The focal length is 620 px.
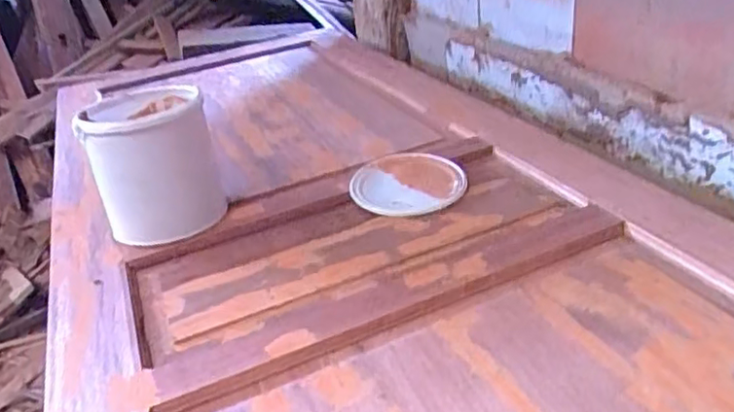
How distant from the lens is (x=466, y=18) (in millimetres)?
1859

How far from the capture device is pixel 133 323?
30.80 inches

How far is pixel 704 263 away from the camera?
72.5cm

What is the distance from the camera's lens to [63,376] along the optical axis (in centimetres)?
71.1

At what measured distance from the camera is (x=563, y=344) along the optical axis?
2.160 feet

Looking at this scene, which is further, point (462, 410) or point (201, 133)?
point (201, 133)

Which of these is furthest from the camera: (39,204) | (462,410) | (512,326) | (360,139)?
(39,204)

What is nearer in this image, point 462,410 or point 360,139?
point 462,410

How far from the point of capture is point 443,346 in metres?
0.673

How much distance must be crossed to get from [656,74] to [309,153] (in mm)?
668

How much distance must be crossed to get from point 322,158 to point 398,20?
0.861 metres

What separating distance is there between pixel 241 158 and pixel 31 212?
6.030 feet

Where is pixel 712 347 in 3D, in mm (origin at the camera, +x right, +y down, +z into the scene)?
(347, 142, 623)

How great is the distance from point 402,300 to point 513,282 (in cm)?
13.7

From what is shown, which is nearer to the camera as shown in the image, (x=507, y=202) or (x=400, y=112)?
(x=507, y=202)

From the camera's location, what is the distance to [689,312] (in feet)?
2.200

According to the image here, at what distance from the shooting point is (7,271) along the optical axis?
248.2 centimetres

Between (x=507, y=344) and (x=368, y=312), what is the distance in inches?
6.58

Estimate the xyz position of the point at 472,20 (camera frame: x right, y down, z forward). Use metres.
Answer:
(0.317, -0.556, 1.857)

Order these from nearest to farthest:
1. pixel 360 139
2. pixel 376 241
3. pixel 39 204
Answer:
pixel 376 241
pixel 360 139
pixel 39 204

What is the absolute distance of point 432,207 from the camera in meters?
0.934

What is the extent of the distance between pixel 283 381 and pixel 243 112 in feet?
2.990

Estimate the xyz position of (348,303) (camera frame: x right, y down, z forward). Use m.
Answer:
(-0.023, 0.119, 0.756)
